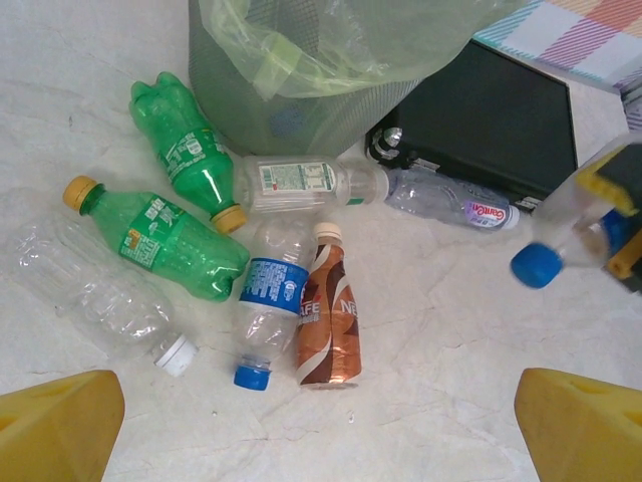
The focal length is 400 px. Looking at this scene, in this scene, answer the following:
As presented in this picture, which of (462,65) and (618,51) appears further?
(618,51)

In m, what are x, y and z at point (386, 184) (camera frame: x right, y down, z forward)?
(0.079, -0.064, 0.439)

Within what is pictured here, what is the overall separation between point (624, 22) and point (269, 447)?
82.8 cm

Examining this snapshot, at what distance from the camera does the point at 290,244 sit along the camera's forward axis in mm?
369

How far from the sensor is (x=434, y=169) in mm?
474

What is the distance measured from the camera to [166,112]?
35.9cm

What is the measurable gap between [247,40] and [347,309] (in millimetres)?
236

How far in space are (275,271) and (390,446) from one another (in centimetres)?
22.2

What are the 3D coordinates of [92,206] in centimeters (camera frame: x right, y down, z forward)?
(-18.8, -3.0, 33.0)

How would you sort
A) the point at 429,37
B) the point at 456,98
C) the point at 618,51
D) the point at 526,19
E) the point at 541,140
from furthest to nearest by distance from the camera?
1. the point at 618,51
2. the point at 526,19
3. the point at 541,140
4. the point at 456,98
5. the point at 429,37

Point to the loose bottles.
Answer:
(326, 316)

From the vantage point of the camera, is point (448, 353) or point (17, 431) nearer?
point (17, 431)

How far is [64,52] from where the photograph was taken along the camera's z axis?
1.296 feet

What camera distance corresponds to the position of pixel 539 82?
558 millimetres

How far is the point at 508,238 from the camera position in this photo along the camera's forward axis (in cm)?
54.2

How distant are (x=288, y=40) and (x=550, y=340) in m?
0.50

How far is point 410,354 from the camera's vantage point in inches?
17.34

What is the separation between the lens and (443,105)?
476mm
